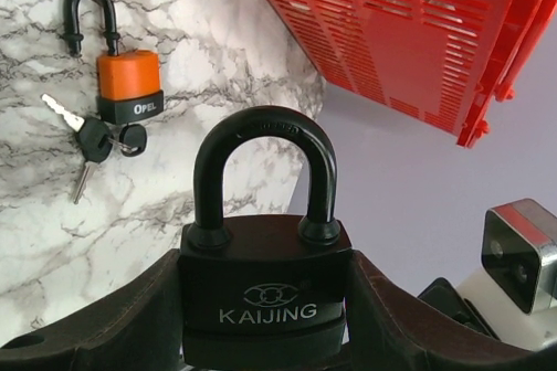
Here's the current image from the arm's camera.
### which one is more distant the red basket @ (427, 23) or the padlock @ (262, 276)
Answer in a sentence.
Between the red basket @ (427, 23) and the padlock @ (262, 276), the more distant from the lens is the red basket.

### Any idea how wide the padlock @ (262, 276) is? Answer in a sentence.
The span of the padlock @ (262, 276) from edge to edge is 5.0 cm.

